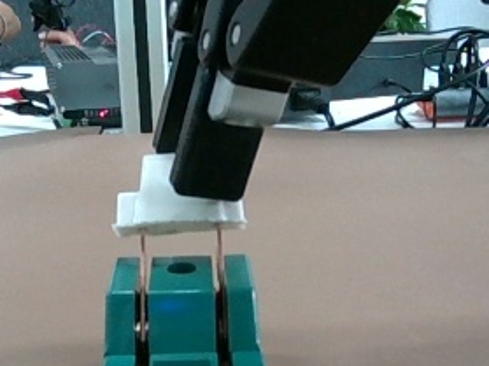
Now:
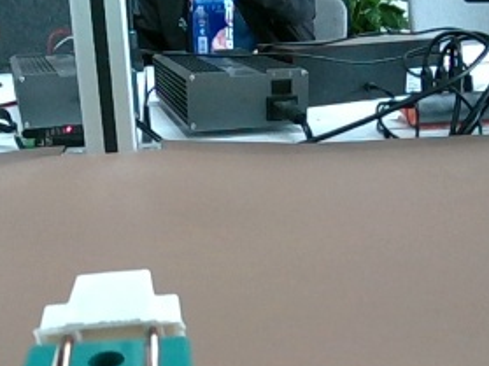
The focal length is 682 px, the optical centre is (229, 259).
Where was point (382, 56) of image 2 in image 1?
[403, 53]
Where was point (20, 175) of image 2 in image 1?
[61, 152]
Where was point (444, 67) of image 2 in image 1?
[461, 63]
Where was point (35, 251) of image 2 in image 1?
[84, 213]
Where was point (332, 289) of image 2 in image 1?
[357, 249]
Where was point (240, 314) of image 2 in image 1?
[275, 266]
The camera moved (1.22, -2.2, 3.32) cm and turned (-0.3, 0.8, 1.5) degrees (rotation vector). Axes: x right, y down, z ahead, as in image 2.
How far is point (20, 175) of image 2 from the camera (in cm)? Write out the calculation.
Same point in image 1: (61, 152)
Lens distortion: small
Without the rotation = (61, 152) rotated by (0.3, -0.8, -1.5) degrees = (48, 153)
Parallax in x = 48 − 20 = 28 px
Pixels from centre = 48 − 229 = -181 px
Depth = (focal length × move right − pixels from centre × move ahead) ÷ parallax = (682 × 1.22 − (-181) × 3.32) ÷ 28 = (832.04 − (-600.92)) ÷ 28 = 1432.96 ÷ 28 = 51.2 cm
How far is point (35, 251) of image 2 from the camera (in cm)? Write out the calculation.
Same point in image 1: (84, 213)
Lens distortion: small
Without the rotation = (84, 213) rotated by (0.3, -0.8, -1.5) degrees = (73, 213)
Parallax in x = 73 − 35 = 38 px
Pixels from centre = 73 − 229 = -156 px
Depth = (focal length × move right − pixels from centre × move ahead) ÷ parallax = (682 × 1.22 − (-156) × 3.32) ÷ 38 = (832.04 − (-517.92)) ÷ 38 = 1349.96 ÷ 38 = 35.5 cm
